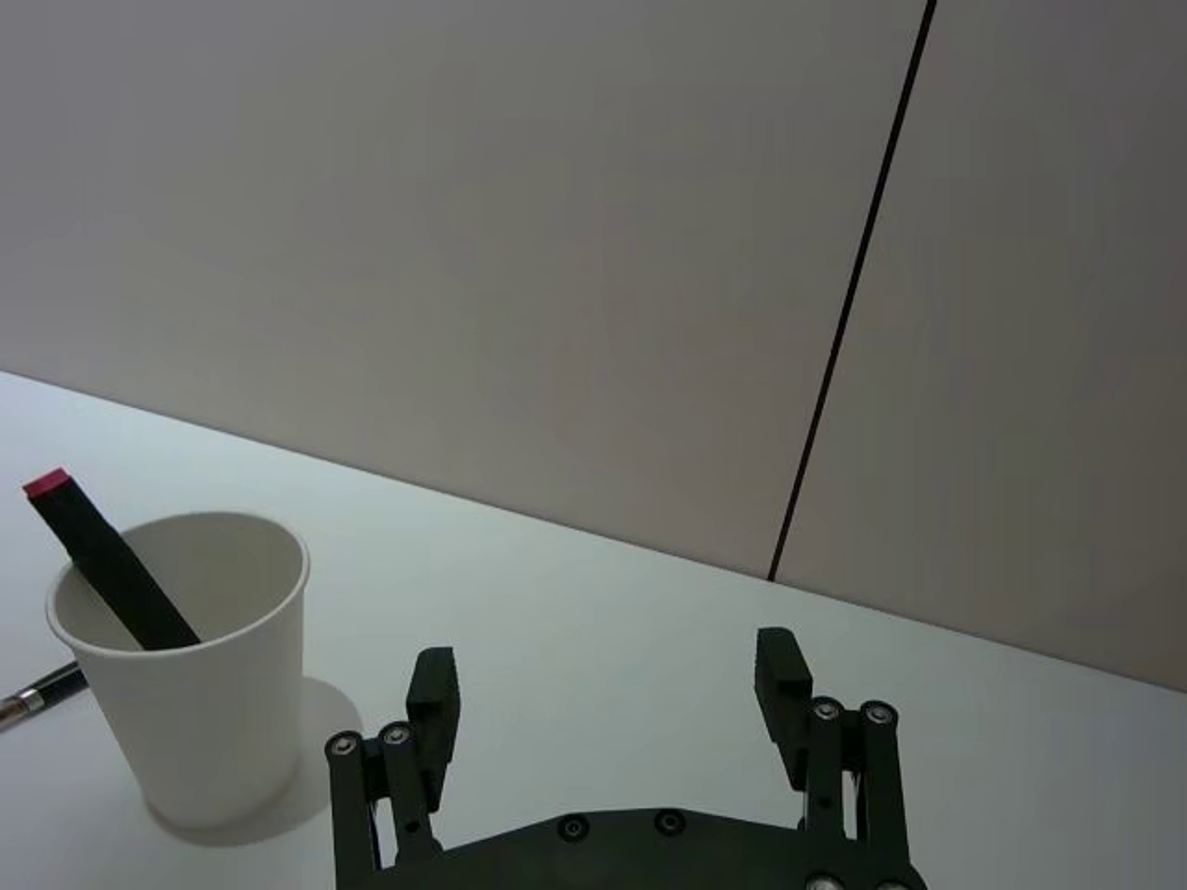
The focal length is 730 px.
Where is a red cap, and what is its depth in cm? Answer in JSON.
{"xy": [47, 483], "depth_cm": 26.6}
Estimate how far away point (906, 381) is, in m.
0.409
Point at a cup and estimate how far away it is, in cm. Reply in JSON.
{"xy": [188, 677], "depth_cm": 25.1}
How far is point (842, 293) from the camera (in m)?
0.400
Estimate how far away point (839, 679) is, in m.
0.426
